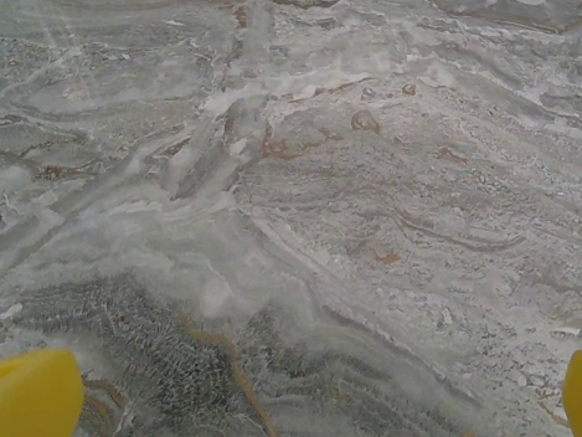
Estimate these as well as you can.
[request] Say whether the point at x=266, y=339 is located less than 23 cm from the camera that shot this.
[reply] Yes.
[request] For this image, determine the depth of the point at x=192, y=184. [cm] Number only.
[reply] 20.9
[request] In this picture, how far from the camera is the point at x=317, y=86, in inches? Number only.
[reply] 9.7
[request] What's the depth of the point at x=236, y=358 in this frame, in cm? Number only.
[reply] 16.4
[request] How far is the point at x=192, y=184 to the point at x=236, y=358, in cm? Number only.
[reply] 7.9
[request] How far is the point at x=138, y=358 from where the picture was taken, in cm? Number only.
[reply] 16.5
